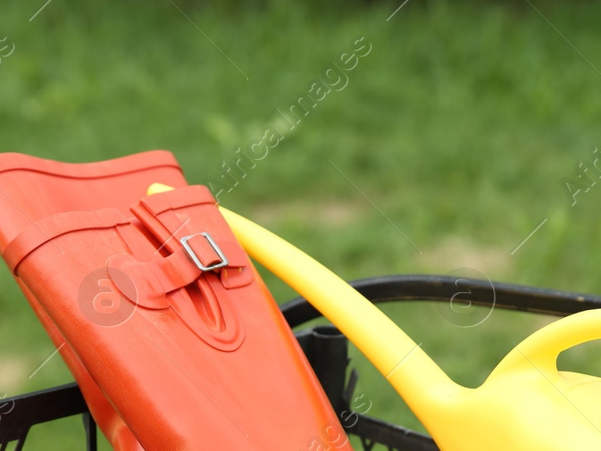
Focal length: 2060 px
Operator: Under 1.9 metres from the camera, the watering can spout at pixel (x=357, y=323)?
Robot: Yes
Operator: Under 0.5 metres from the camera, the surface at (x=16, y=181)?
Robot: No
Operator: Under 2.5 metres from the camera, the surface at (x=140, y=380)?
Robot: Yes
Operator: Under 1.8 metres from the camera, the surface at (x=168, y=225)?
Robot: Yes
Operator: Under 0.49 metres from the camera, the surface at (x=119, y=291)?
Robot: No
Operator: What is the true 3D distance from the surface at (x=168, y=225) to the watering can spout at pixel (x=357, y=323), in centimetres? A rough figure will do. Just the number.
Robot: 12
